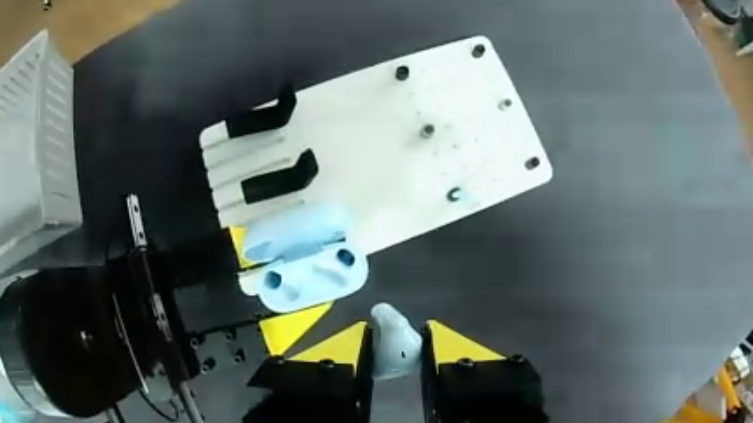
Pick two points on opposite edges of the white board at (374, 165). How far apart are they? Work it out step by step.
Actual span ≈ 15.7 cm
Opposite edges: (341, 79), (403, 241)
Span in the image = √((403 − 341)² + (241 − 79)²) = 173 px
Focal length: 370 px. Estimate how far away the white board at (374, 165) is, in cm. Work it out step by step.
Distance = focal length × actual span / span in the image = 370 × 15.7 / 173 = 33.6 cm
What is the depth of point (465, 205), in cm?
31.8
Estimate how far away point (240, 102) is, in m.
0.321
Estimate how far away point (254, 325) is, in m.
0.155
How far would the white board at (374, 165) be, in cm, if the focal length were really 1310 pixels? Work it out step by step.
Distance = focal length × actual span / span in the image = 1310 × 15.7 / 173 = 118.9 cm
